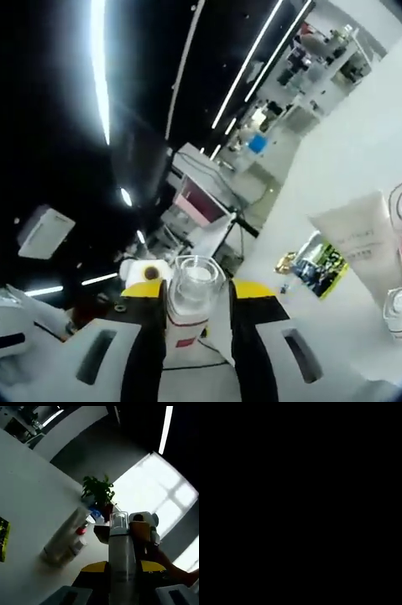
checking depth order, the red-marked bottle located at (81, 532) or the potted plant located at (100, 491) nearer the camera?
red-marked bottle
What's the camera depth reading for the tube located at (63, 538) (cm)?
23.0
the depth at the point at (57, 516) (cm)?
49.1
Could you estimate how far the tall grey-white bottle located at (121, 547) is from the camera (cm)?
10.4
